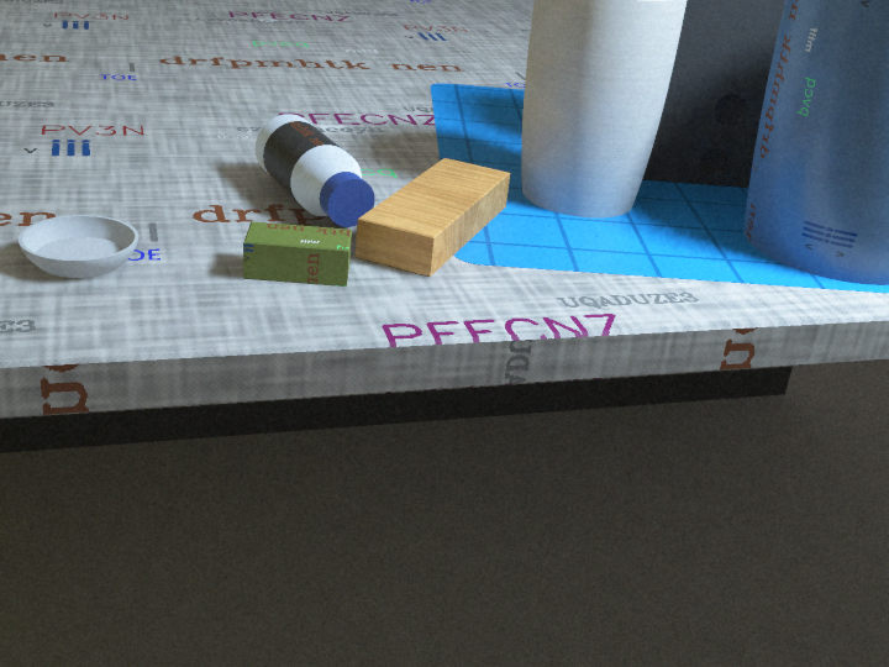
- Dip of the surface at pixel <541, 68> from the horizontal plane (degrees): 88
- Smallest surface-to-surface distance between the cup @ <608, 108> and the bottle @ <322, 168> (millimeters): 117
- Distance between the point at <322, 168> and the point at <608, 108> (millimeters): 180
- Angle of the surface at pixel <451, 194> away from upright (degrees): 90
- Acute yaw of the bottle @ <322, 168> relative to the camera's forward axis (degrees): 32
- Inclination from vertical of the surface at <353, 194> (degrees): 0
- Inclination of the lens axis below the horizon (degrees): 28
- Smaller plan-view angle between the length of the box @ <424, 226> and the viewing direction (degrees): 19
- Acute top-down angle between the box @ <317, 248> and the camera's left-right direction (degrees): 1
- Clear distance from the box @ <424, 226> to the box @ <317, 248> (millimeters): 10
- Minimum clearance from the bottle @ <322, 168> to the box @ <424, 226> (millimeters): 7
